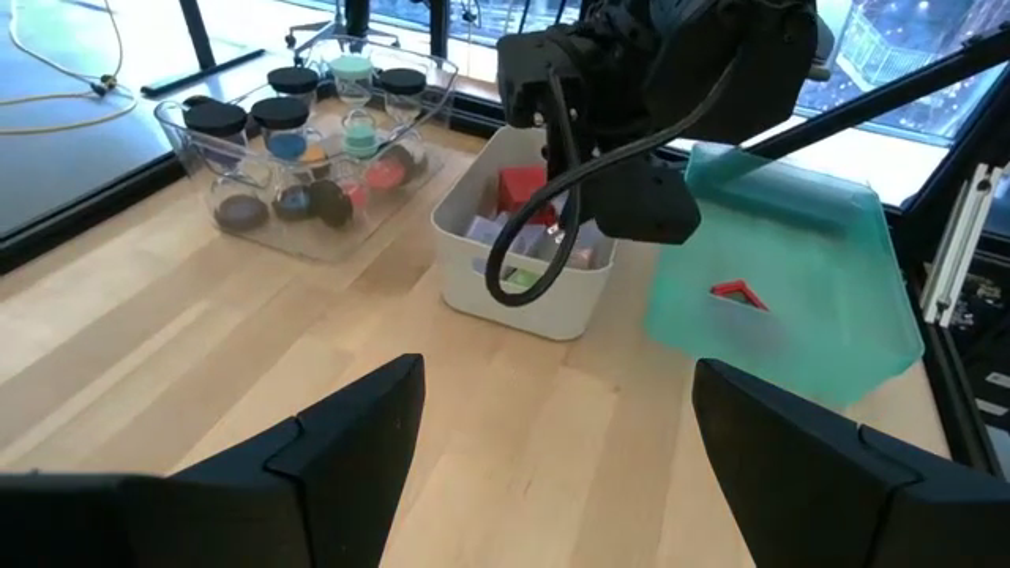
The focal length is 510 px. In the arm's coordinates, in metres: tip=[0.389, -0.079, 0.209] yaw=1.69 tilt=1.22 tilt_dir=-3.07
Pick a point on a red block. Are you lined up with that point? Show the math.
Red block: at (521, 180)
Where the gripper would land, going straight down: below the image
Gap right in the image: about 0.018 m
Gap up in the image: about 0.355 m
Image right, in the arm's axes = (cos(yaw), sin(yaw)) = (cos(1.69), sin(1.69)) = (-0.119, 0.993)
Image up, in the arm's axes = (-sin(yaw), cos(yaw)) = (-0.993, -0.119)
Move = gap right * image right + gap up * image up = 0.018 * (-0.119, 0.993) + 0.355 * (-0.993, -0.119) = (-0.355, -0.024) m
Goal = tip + move = (0.389, -0.079) + (-0.355, -0.024) = (0.034, -0.103) m
Length of the move = sqrt((-0.355)^2 + (-0.024)^2) = 0.356 m
Lined up (within 0.02 m)? 0.356 >= 0.02, so no
